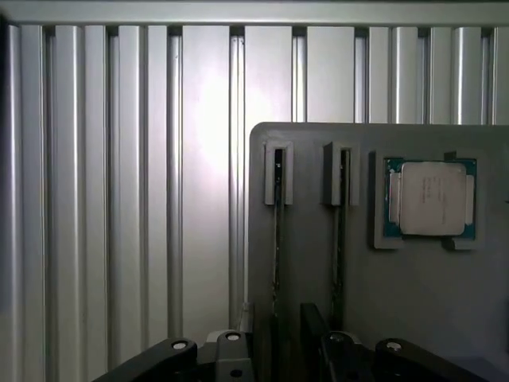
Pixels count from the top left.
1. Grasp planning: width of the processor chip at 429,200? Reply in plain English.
3.8 cm
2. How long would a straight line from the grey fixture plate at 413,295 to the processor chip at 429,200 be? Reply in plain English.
Around 6.1 cm.
